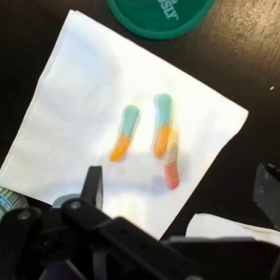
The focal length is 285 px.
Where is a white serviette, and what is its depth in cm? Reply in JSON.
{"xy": [63, 128], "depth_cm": 25.4}
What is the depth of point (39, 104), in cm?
24.9
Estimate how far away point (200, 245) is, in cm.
9.4
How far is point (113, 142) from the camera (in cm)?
25.5
